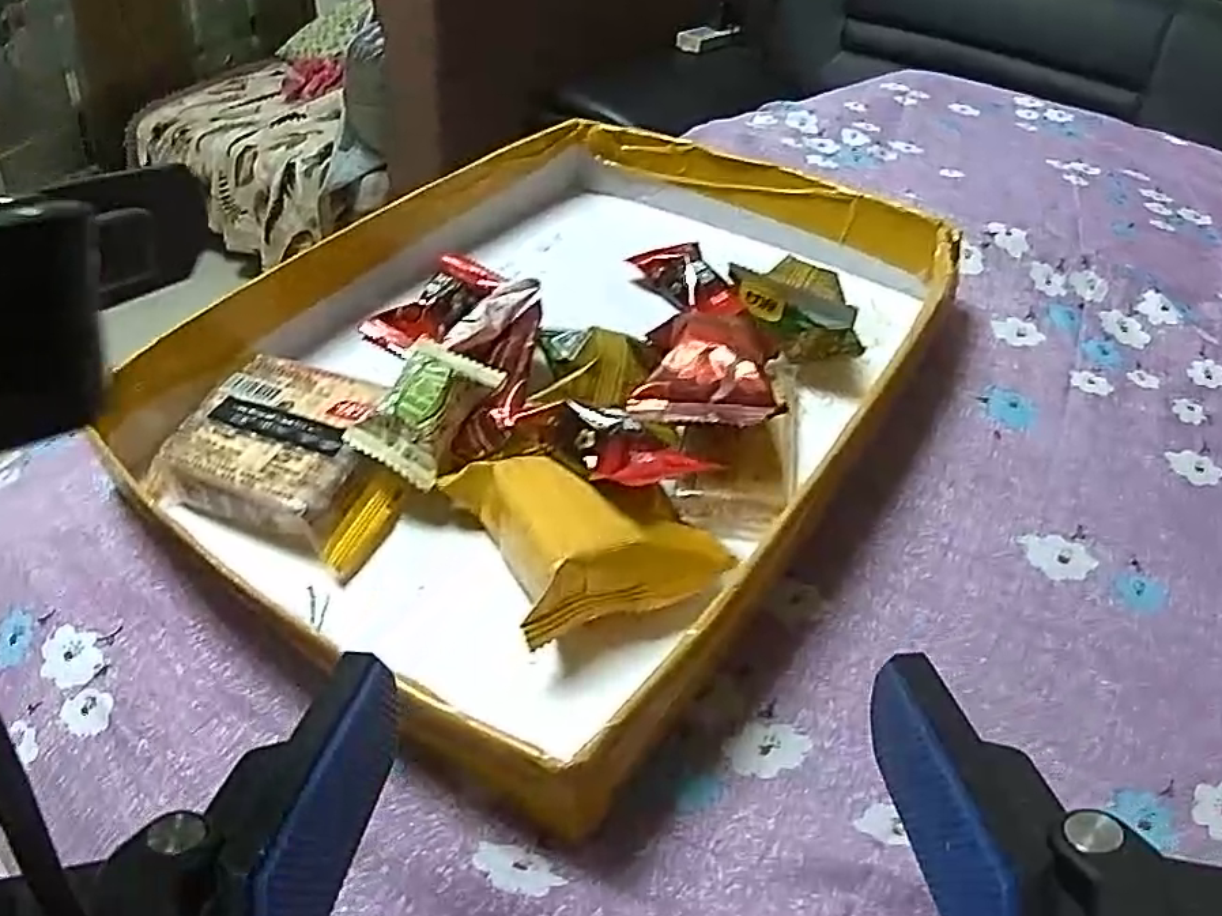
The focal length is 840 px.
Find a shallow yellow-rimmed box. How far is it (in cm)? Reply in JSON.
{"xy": [754, 580], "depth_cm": 21.0}
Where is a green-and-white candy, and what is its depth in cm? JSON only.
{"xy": [427, 410], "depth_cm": 26.2}
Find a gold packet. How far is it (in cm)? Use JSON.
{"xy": [604, 546], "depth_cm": 21.7}
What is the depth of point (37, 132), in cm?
215.3
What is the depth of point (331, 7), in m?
2.835
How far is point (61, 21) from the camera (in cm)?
204.5
